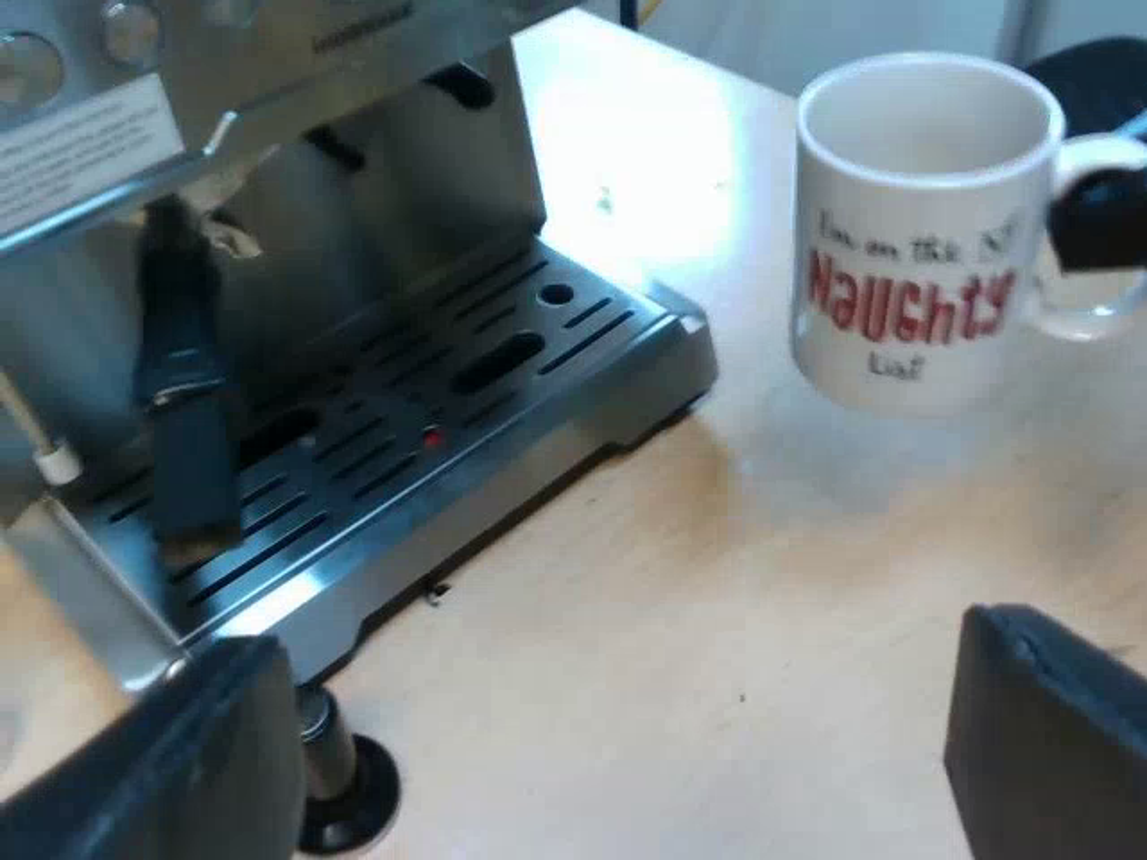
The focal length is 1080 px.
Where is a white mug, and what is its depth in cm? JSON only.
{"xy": [925, 233], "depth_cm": 33.5}
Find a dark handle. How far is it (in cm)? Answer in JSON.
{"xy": [183, 404], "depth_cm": 30.4}
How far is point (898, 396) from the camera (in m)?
0.388
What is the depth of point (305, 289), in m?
0.513
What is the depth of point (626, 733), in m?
0.446
